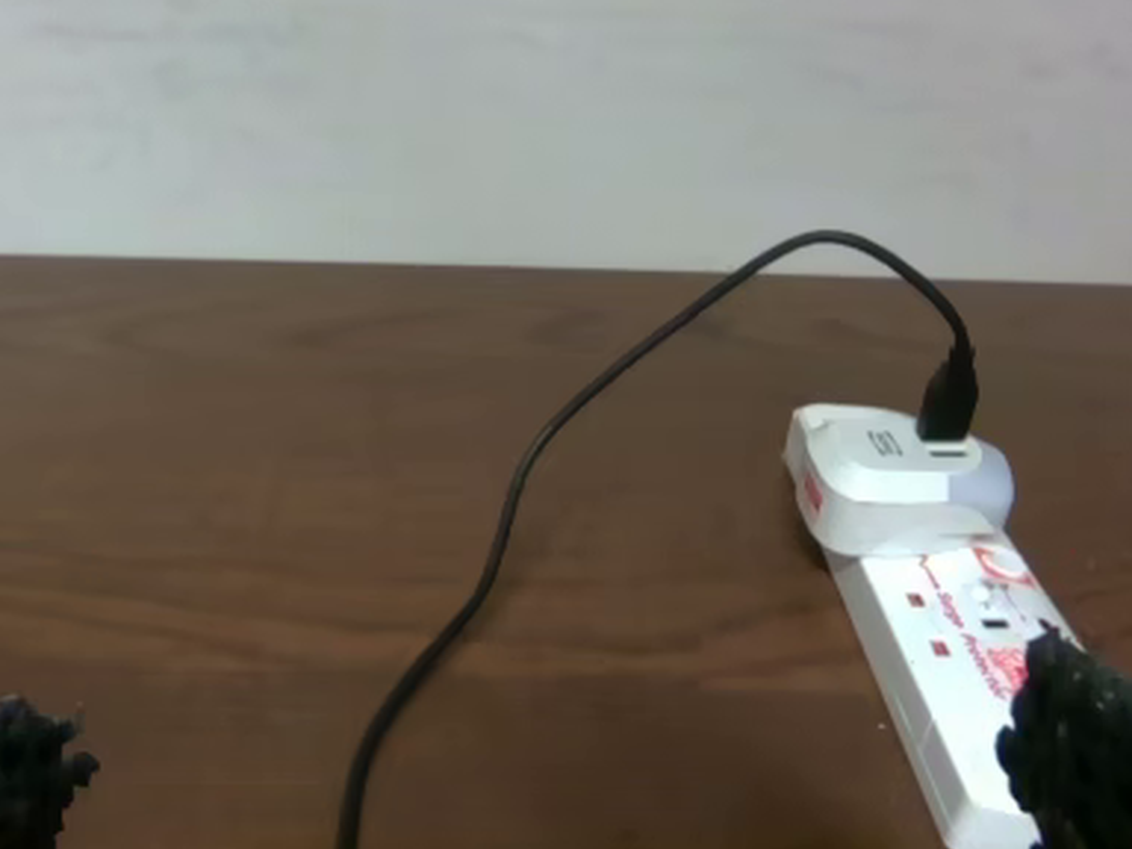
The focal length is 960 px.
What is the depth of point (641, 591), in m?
0.359
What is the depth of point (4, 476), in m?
0.415
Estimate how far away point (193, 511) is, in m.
0.396
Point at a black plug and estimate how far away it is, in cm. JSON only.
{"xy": [953, 390], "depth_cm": 33.6}
